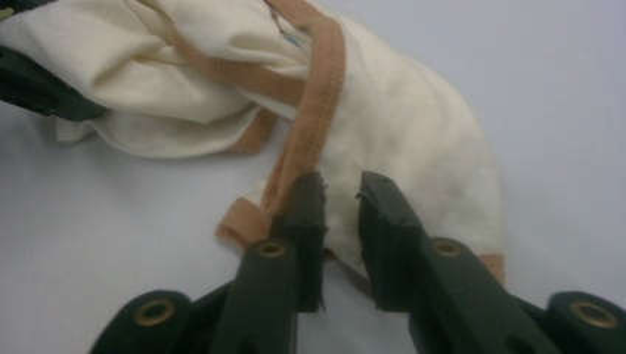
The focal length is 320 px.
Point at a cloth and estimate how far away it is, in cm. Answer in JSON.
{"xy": [201, 67], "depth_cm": 11.5}
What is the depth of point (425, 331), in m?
0.066
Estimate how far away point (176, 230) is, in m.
0.131
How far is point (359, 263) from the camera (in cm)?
9.8
